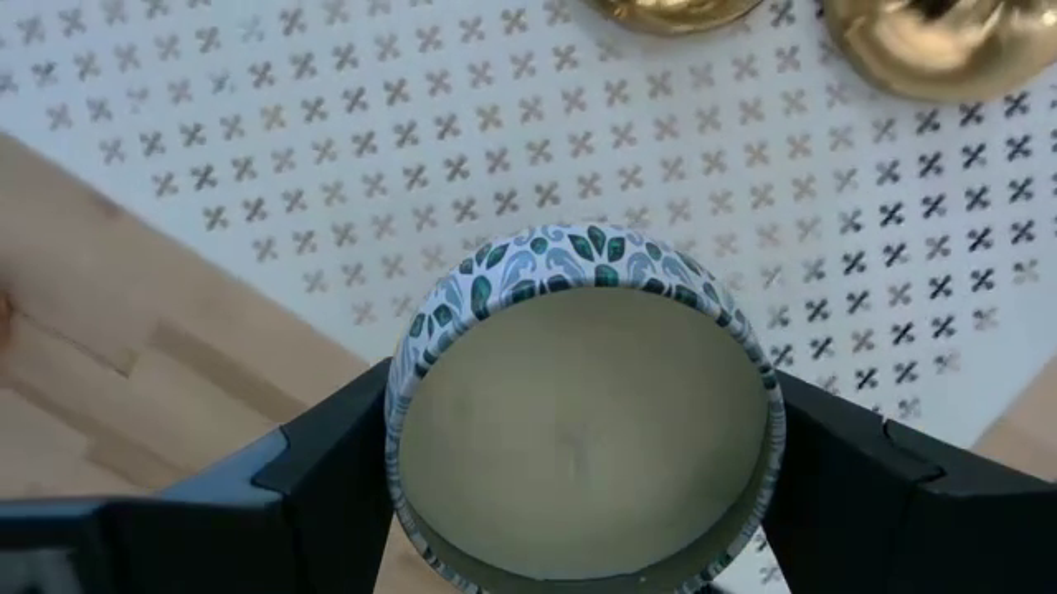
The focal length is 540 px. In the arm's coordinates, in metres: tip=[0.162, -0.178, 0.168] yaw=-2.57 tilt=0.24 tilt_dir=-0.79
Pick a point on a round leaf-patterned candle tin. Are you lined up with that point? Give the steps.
Round leaf-patterned candle tin: at (583, 413)
Spot straight below the gripper: (577, 386)
Error right in the image ≈ 0.000 m
Error up in the image ≈ 0.004 m
Image right, in the arm's axes = (cos(yaw), sin(yaw)) = (cos(-2.57), sin(-2.57)) = (-0.841, -0.541)
Image up, in the arm's axes = (-sin(yaw), cos(yaw)) = (0.541, -0.841)
Move = error right × image right + error up × image up = 0.000 × (-0.841, -0.541) + 0.004 × (0.541, -0.841) = (0.002, -0.003) m
New position = tip + move = (0.162, -0.178) + (0.002, -0.003) = (0.164, -0.181) m
Length of the move = √(0.002² + (-0.003)²) = 0.004 m
Lined up (within 0.02 m)? 0.004 < 0.02, so yes
